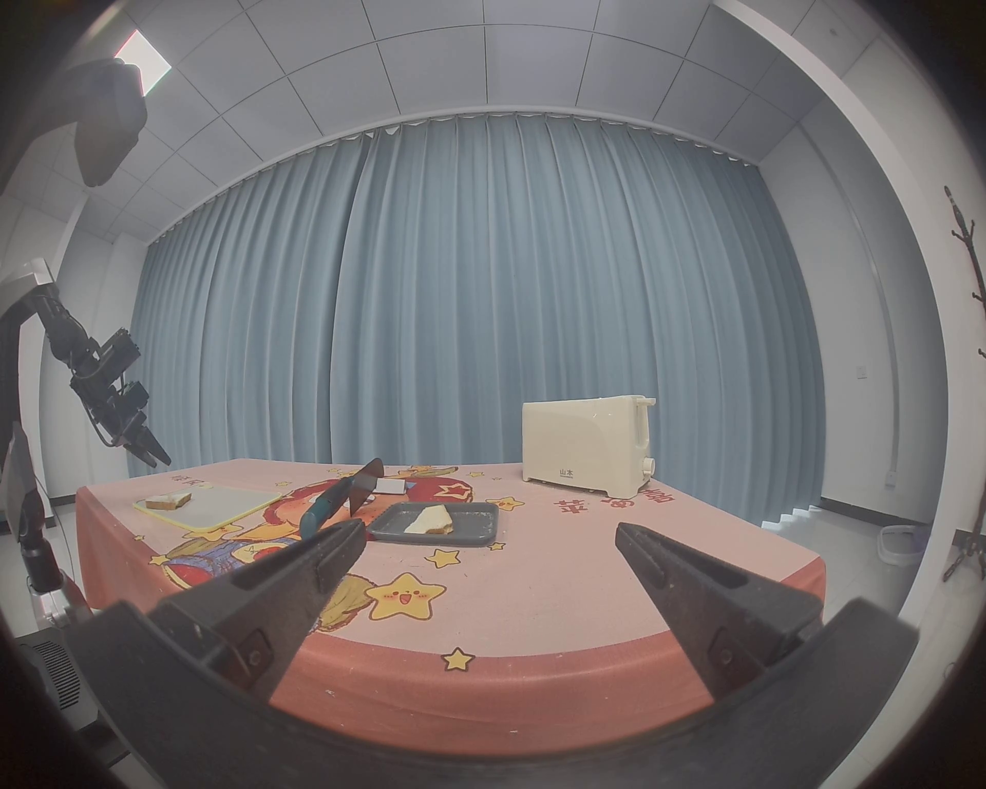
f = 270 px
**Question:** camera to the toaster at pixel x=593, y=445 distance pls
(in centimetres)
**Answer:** Approximately 41 cm.

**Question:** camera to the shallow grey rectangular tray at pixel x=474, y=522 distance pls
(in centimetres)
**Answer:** Approximately 33 cm.

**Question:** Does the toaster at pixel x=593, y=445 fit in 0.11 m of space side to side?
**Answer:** nope

